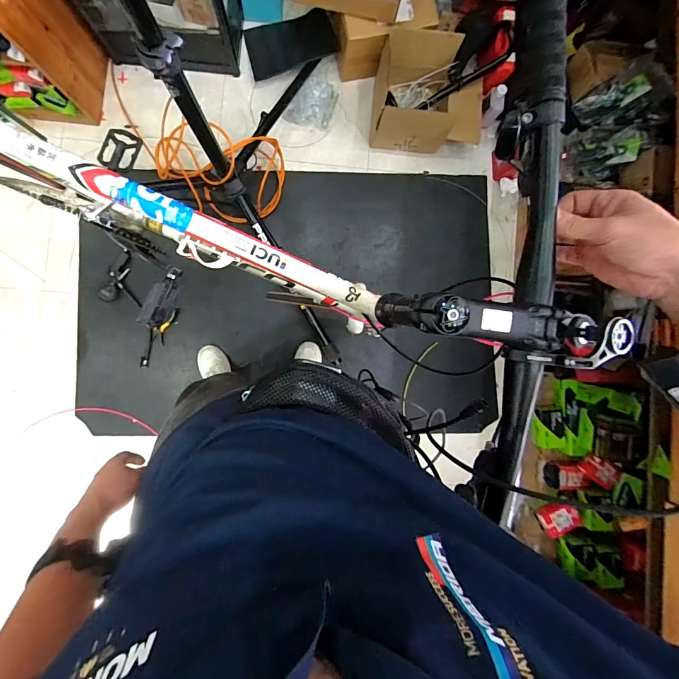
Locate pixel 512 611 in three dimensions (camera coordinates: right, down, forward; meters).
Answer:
(0.089, 0.140, 0.216)

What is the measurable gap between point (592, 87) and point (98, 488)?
154.3cm

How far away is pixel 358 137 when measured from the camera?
1.418 m

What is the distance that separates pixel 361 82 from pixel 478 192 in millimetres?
647

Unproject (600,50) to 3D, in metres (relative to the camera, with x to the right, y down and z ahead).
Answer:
(0.740, -0.834, 1.040)

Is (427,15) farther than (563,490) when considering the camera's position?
No

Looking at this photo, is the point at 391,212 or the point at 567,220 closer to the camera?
the point at 567,220

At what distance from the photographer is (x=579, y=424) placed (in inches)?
55.52

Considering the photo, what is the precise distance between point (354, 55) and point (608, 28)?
842 millimetres

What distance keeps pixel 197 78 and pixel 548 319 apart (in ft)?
5.437

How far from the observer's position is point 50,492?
163.2 centimetres

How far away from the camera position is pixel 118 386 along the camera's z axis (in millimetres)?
1351

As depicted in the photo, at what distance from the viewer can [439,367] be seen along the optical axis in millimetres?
1459

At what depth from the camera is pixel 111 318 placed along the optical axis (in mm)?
1320

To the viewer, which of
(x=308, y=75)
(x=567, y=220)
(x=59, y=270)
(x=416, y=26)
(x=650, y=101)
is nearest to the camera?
(x=567, y=220)

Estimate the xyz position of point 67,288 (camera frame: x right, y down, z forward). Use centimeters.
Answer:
(-124.4, -23.9, 155.1)

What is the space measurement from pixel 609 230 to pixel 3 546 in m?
2.323

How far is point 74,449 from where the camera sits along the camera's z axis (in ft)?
5.388

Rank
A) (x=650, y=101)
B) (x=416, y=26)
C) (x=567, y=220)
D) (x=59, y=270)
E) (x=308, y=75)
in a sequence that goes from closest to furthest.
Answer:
(x=567, y=220), (x=650, y=101), (x=416, y=26), (x=308, y=75), (x=59, y=270)

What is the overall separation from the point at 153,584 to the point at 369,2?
1579mm

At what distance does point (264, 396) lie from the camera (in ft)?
1.349

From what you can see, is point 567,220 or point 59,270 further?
point 59,270

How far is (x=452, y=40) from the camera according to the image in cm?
124.9
